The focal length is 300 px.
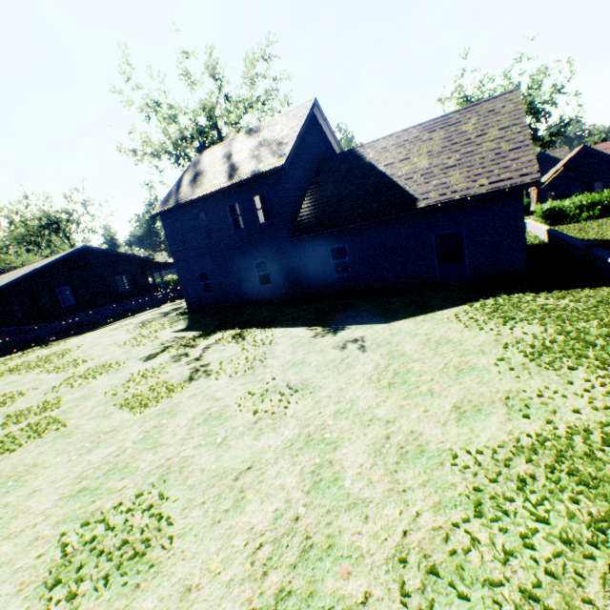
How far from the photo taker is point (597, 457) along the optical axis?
3.51m

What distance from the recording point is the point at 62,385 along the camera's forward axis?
10734mm

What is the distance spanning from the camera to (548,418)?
421cm

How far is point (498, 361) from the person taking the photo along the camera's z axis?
20.1ft

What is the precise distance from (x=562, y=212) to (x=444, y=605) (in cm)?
3168

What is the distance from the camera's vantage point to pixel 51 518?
4469 mm

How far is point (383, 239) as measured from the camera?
14.0 metres

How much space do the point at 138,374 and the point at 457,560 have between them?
32.8ft

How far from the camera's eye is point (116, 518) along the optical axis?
13.8 ft

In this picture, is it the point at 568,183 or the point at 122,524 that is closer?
the point at 122,524

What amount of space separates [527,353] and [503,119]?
12.3 metres

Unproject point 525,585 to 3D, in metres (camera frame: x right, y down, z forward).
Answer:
(1.84, 2.33, 2.54)

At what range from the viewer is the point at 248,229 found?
17609 mm

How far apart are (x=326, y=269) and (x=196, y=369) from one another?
28.7 feet

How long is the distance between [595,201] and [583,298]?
920 inches

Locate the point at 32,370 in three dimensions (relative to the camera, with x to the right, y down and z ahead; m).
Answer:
(-12.44, 2.99, 13.95)

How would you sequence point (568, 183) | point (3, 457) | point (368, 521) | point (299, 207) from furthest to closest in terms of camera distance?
point (568, 183), point (299, 207), point (3, 457), point (368, 521)

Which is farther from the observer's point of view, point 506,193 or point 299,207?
point 299,207

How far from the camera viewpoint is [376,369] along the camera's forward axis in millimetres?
6906

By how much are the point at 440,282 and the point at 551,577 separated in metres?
12.5

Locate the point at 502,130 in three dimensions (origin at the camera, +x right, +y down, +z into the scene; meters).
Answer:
(8.41, -7.44, 12.97)

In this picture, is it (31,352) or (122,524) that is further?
(31,352)

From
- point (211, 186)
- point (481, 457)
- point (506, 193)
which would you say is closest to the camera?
point (481, 457)
